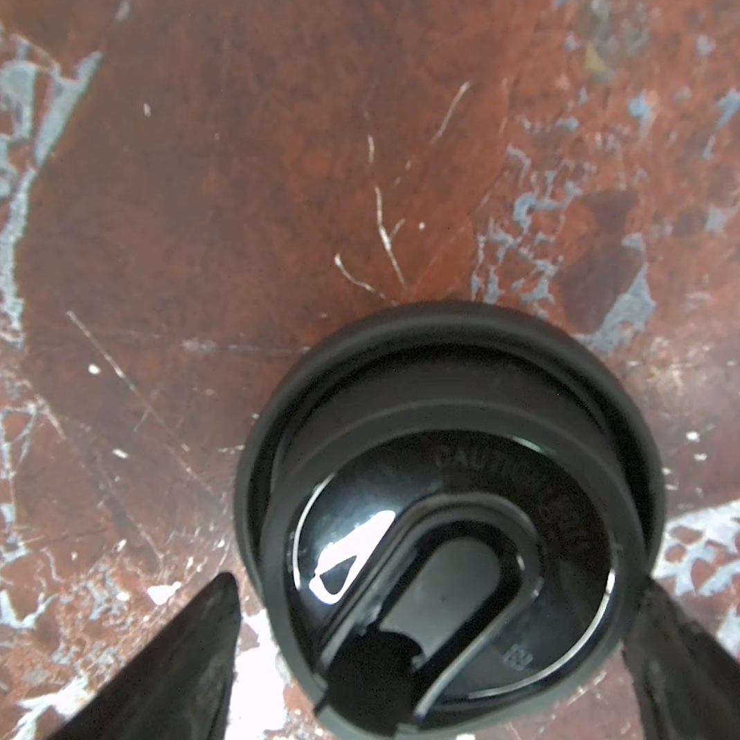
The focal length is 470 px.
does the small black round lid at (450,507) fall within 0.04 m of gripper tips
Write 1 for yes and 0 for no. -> 1
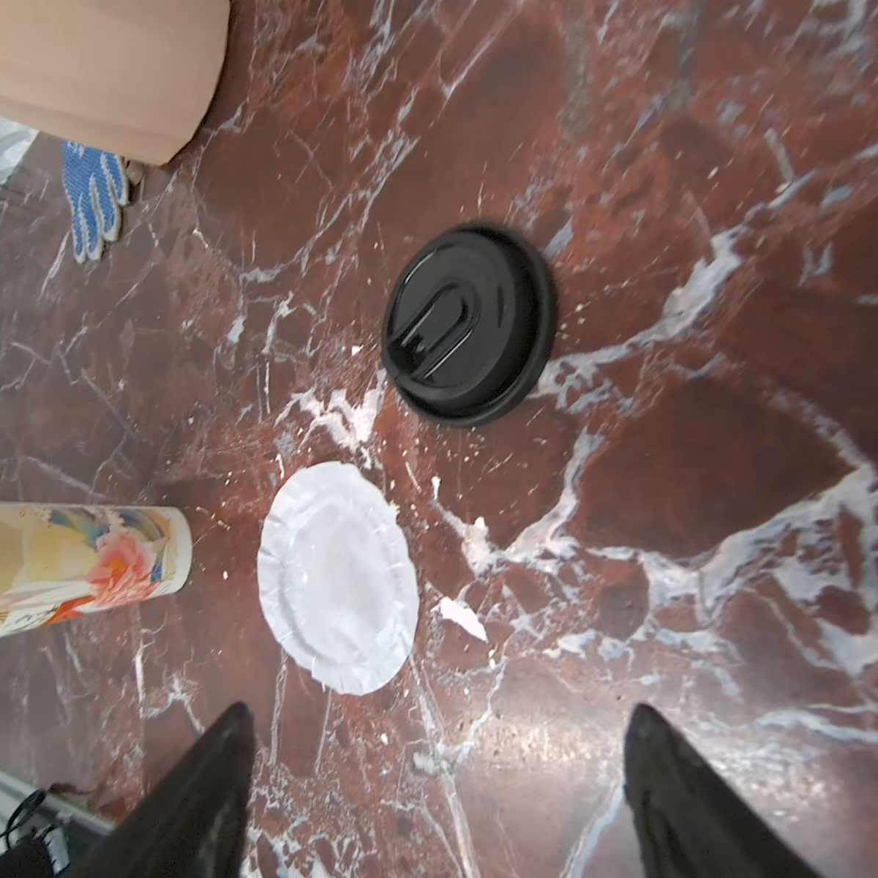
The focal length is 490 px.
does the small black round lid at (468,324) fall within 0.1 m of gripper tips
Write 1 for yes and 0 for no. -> 0
